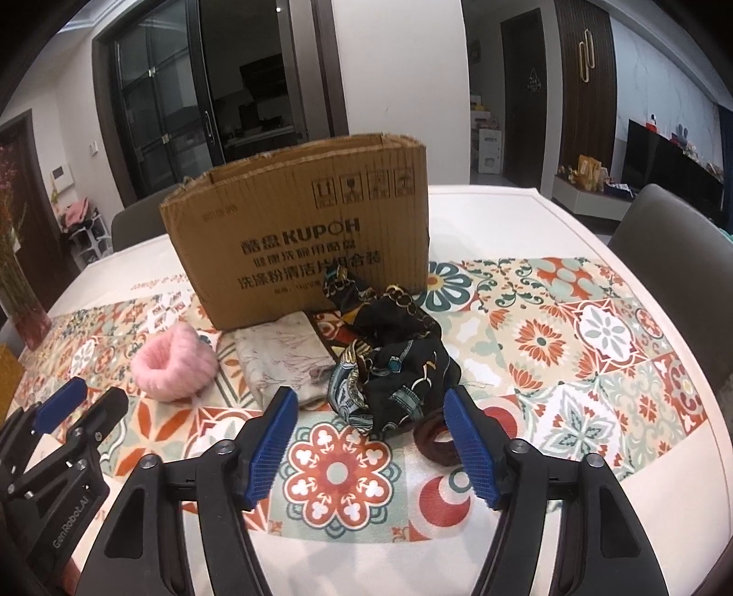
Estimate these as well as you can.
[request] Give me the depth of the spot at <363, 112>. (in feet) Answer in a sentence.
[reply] Along the camera's viewing axis, the spot at <363, 112> is 3.5 ft out.
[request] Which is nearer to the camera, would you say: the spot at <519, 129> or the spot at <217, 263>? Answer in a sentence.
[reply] Comparing the spot at <519, 129> with the spot at <217, 263>, the nearer to the camera is the spot at <217, 263>.
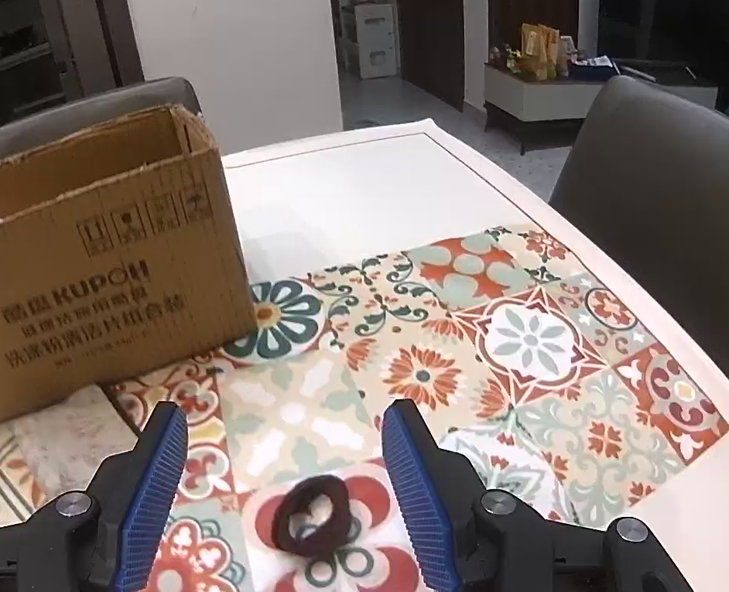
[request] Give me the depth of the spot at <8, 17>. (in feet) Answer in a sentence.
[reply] Along the camera's viewing axis, the spot at <8, 17> is 7.6 ft out.
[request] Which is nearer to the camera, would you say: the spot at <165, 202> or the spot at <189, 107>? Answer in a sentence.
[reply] Comparing the spot at <165, 202> with the spot at <189, 107>, the nearer to the camera is the spot at <165, 202>.
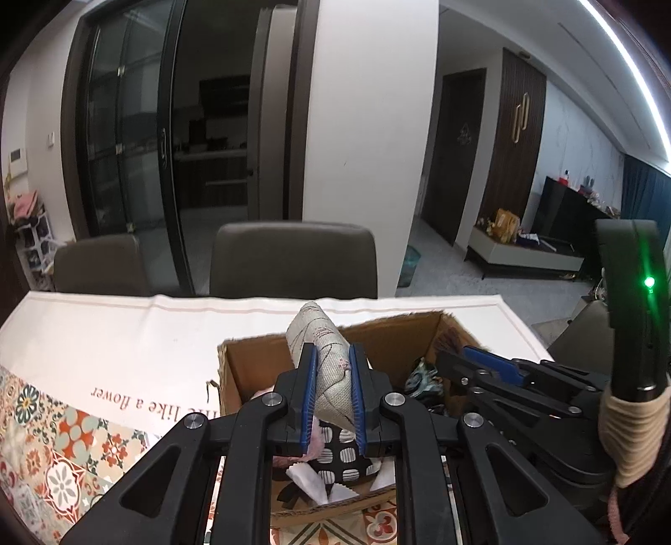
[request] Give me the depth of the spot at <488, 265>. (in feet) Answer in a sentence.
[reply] Along the camera's viewing axis, the spot at <488, 265> is 6.8 ft out.
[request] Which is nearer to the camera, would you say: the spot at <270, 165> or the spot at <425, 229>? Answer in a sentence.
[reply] Comparing the spot at <270, 165> with the spot at <425, 229>, the nearer to the camera is the spot at <270, 165>.
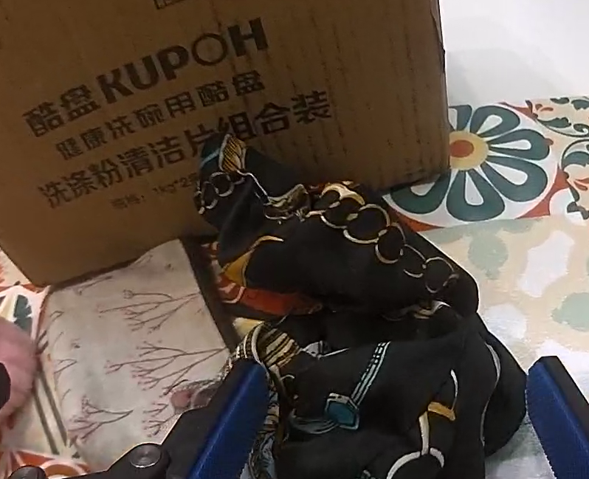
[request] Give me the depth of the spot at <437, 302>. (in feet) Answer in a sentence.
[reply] Along the camera's viewing axis, the spot at <437, 302> is 0.4 ft out.
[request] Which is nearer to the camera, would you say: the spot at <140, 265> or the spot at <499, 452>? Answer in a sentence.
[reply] Comparing the spot at <140, 265> with the spot at <499, 452>, the nearer to the camera is the spot at <499, 452>.
